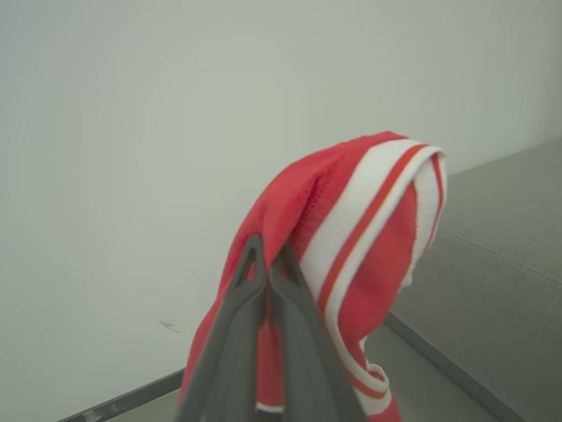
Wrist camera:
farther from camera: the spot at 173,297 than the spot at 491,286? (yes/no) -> Yes.
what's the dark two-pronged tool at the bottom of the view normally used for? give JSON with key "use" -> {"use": "gripping and holding objects"}
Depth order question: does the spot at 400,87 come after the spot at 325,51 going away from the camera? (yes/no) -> Yes.
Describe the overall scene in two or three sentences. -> A dark two-fingered gripper is pinching a piece of red fabric with white and red striped trim. Behind it is a plain pale wall, with a grey block-like surface on the right. The rest of the view is mostly bare.
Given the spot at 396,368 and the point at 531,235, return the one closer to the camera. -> point at 531,235
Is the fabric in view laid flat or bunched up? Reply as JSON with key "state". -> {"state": "bunched up"}
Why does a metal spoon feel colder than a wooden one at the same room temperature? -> Metal conducts heat away from your hand faster than wood does.
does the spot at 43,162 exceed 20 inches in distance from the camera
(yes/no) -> No.
